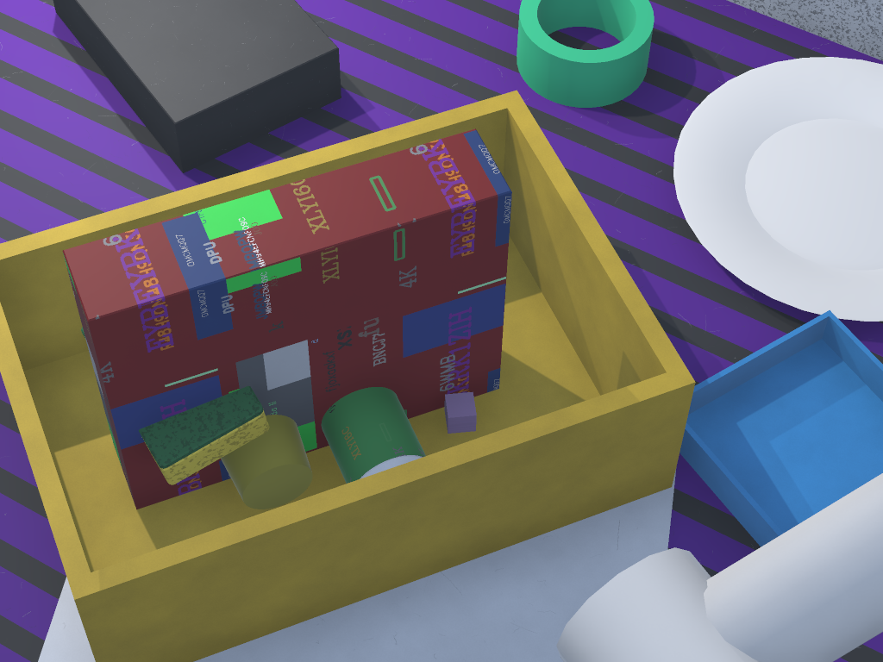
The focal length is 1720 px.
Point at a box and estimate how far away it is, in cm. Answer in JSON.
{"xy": [302, 299], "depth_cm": 100.2}
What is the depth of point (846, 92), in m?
1.32
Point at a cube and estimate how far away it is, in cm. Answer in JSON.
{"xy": [460, 412], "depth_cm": 113.0}
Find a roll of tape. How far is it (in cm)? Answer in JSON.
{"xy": [579, 67], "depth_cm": 129.2}
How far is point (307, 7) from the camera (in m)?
1.39
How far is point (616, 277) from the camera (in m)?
1.07
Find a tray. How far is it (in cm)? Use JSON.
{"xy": [789, 427], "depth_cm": 115.0}
